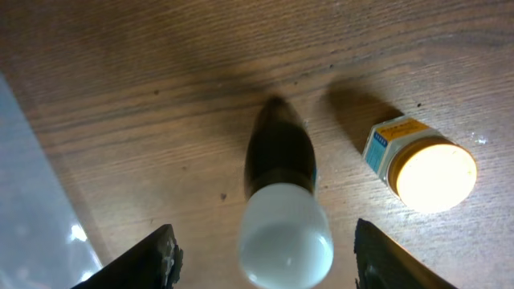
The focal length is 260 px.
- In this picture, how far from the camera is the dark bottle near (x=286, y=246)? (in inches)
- The dark bottle near (x=286, y=246) sits about 3.0 inches away.
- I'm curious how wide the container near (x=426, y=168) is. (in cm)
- The container near (x=426, y=168): about 3.9 centimeters.
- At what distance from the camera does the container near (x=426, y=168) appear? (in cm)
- It's 12.8 centimeters away.
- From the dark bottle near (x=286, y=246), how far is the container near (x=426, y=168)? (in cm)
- Best guess: 9.3 centimeters.
